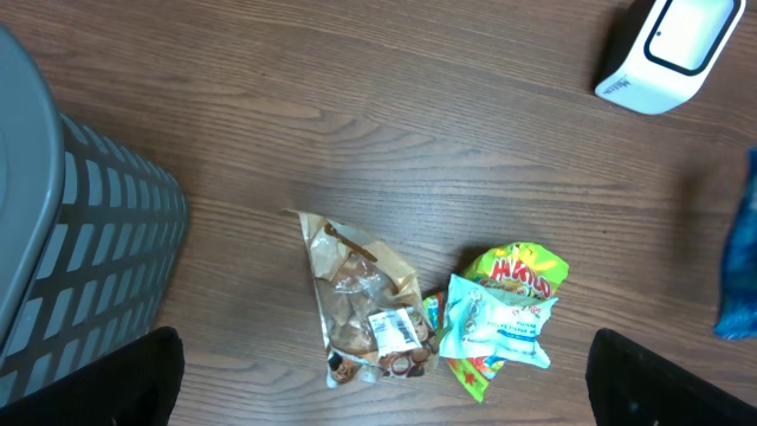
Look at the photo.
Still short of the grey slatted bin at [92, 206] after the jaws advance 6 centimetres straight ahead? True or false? true
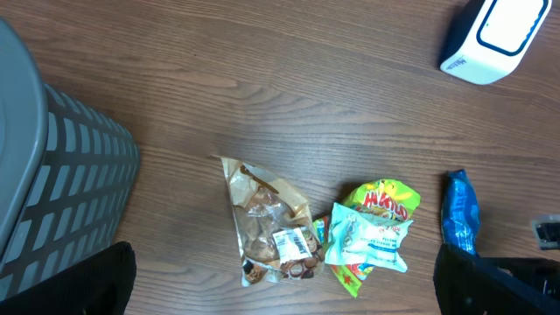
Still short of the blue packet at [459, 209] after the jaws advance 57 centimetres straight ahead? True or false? false
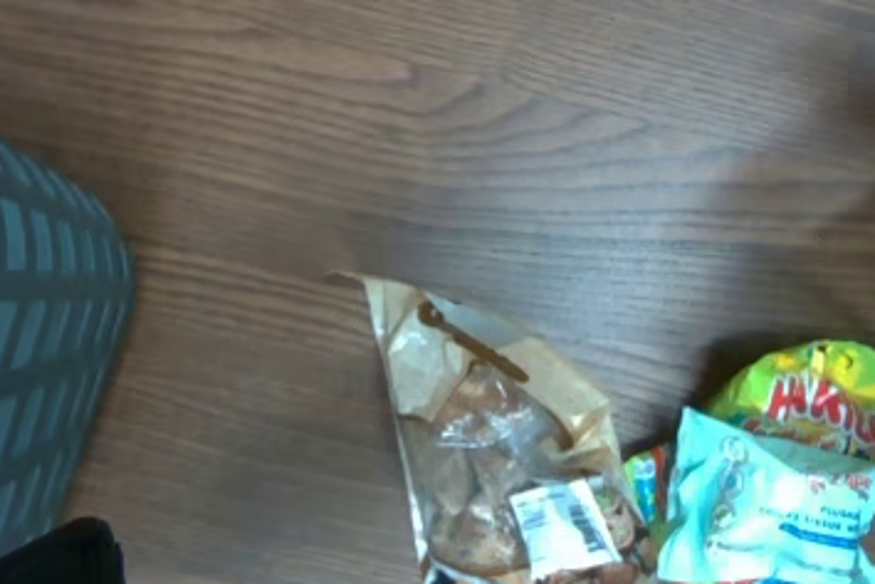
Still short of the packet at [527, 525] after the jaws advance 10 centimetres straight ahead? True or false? true
